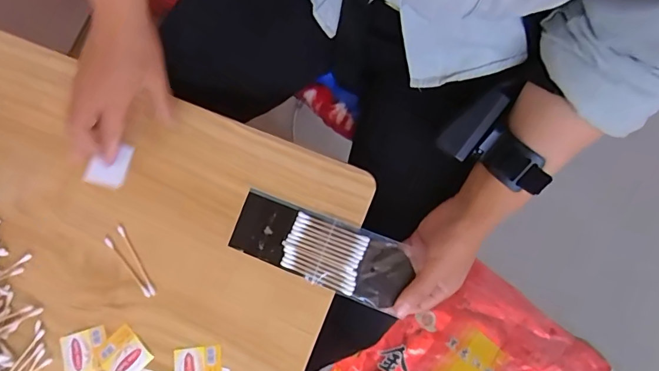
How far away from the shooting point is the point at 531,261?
129.6cm

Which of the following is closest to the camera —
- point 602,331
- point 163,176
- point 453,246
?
point 453,246

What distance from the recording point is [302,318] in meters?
0.410

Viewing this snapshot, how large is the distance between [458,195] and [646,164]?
3.393 ft

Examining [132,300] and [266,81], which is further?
[266,81]

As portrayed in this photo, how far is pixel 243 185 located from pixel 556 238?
111.6 cm

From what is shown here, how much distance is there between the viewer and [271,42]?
0.534m

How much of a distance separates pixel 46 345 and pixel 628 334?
3.499 feet

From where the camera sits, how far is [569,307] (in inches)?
44.53

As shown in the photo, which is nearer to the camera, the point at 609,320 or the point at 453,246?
the point at 453,246

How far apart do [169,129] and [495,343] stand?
2.478 ft

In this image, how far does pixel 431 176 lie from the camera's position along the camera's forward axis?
1.480 ft

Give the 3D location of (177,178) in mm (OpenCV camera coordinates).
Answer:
(-149, -7, 438)

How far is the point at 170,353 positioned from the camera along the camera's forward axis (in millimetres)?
413

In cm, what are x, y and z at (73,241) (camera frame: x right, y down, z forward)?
(-25.1, 5.4, 43.9)

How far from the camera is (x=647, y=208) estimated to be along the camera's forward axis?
1108mm

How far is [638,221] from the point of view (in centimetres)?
110.9

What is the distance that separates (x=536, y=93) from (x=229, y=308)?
1.096 feet

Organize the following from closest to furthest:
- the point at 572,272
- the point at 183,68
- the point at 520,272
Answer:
1. the point at 183,68
2. the point at 572,272
3. the point at 520,272

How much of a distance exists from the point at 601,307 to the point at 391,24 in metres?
0.995

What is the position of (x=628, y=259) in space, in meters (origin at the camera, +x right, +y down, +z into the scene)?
(0.714, 0.178, 1.069)

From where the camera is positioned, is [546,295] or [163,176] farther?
[546,295]

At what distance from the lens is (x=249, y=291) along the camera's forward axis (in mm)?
417
